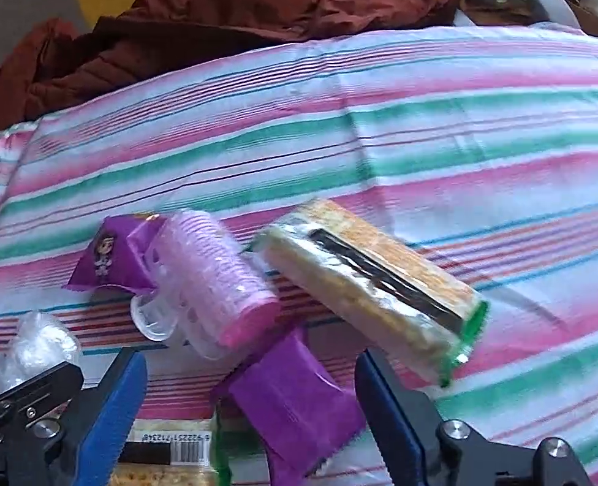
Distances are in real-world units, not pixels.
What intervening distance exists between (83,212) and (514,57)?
0.37 m

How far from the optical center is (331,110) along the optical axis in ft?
0.81

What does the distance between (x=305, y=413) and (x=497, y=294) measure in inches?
4.42

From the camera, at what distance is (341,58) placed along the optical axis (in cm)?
27.6

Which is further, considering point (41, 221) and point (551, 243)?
point (41, 221)

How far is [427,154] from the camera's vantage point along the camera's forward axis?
21.7 cm

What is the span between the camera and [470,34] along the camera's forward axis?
27.8 cm

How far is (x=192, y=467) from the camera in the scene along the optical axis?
0.13 meters

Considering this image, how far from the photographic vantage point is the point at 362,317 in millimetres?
151

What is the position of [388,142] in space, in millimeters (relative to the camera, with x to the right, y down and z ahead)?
(57, -62, 225)

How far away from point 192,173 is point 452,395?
19.8cm

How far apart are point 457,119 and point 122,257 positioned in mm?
223

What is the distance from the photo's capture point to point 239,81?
10.93 inches

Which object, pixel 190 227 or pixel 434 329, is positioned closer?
pixel 434 329

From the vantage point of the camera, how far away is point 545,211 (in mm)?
187

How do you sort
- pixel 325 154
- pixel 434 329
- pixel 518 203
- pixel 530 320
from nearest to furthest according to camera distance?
1. pixel 434 329
2. pixel 530 320
3. pixel 518 203
4. pixel 325 154

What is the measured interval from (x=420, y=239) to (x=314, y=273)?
6.8 cm

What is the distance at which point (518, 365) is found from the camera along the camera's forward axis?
0.496 ft

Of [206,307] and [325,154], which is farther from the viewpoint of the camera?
[325,154]

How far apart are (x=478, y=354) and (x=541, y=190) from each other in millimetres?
110

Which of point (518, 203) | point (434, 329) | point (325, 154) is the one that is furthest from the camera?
point (325, 154)

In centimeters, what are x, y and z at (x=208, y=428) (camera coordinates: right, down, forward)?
(-3.6, 7.9, 14.2)

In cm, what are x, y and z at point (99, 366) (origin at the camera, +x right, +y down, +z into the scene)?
(-10.7, 6.8, 17.6)
